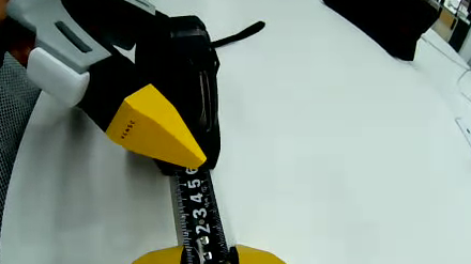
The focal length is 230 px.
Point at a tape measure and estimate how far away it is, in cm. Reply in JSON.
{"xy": [199, 226], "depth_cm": 12.5}
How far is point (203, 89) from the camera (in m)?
0.115
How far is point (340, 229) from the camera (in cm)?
12.7
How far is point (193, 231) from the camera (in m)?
0.123
